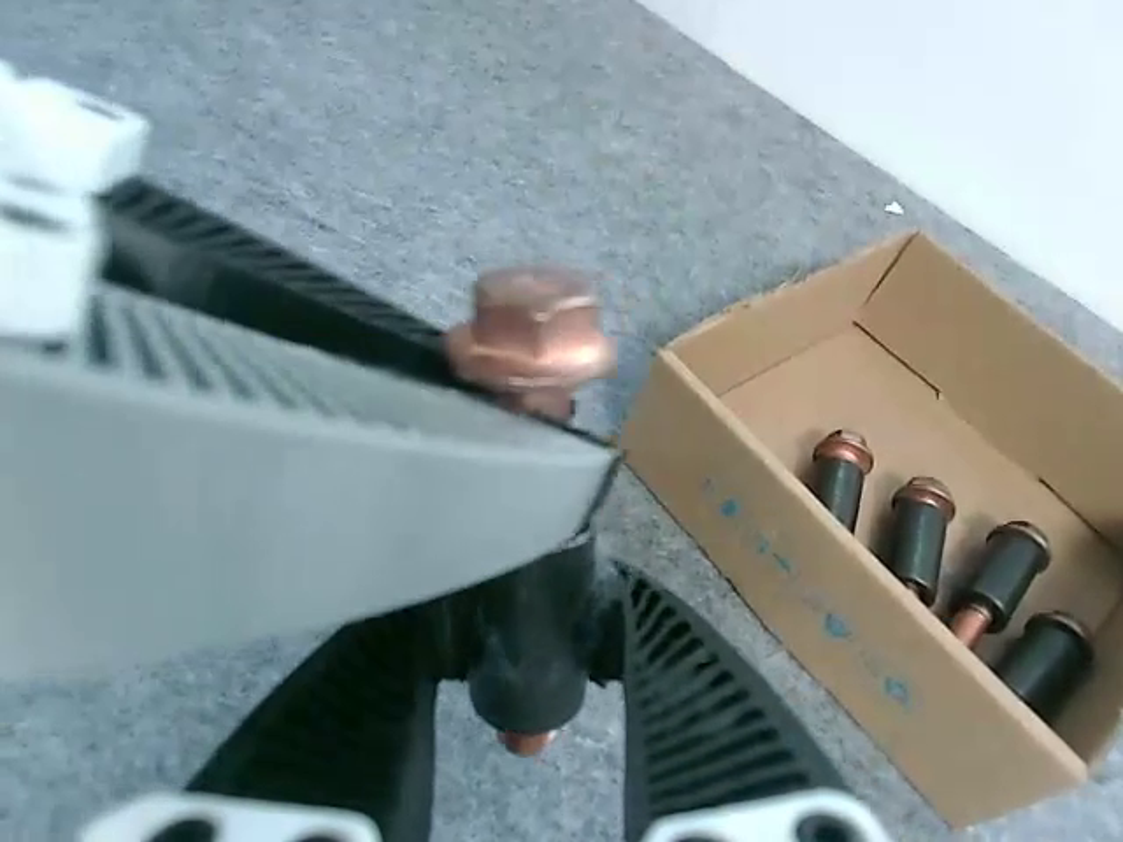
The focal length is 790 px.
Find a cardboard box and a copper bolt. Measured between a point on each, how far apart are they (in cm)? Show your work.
Cardboard box: at (890, 346), depth ≈ 34.3 cm
Copper bolt: at (848, 446), depth ≈ 27.8 cm
Gap across the image ≈ 5.7 cm
Depth gap = 34.3 - 27.8 = 6.5 cm
Total distance = √(gap across the image² + depth gap²) = √(5.7² + 6.5²) = 8.6 cm
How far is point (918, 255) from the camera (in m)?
0.32
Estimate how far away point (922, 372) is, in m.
0.34
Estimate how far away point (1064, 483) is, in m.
0.31
